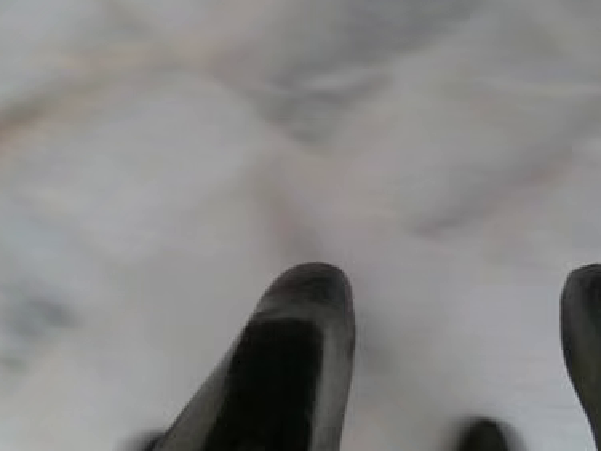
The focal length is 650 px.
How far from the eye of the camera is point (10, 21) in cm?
85.5

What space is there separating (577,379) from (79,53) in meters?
0.83

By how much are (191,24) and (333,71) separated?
0.615ft

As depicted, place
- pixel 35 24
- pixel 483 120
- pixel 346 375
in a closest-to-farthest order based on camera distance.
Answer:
pixel 346 375 → pixel 483 120 → pixel 35 24

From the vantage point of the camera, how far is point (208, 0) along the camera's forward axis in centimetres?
80.6

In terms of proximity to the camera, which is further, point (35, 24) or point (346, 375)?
point (35, 24)

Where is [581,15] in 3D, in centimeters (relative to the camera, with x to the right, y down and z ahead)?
(33.9, -25.5, 74.9)

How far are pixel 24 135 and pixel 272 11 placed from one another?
0.34 meters

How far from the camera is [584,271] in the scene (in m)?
0.09

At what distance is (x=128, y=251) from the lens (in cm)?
76.8

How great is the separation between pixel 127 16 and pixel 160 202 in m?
0.24

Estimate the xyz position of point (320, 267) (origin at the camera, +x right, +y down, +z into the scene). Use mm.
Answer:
(3, 6, 94)

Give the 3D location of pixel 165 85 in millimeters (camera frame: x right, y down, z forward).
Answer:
(-161, -168, 795)

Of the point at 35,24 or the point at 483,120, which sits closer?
the point at 483,120

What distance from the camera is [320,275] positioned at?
0.292 ft

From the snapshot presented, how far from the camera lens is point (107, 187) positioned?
2.581ft

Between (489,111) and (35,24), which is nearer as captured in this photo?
(489,111)

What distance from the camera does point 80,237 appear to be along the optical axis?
30.84 inches

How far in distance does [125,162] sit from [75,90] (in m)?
0.12

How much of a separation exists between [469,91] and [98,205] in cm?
45.6

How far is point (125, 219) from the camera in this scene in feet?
2.54

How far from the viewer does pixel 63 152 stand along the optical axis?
0.81 meters

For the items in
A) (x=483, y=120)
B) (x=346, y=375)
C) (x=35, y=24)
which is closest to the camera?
(x=346, y=375)
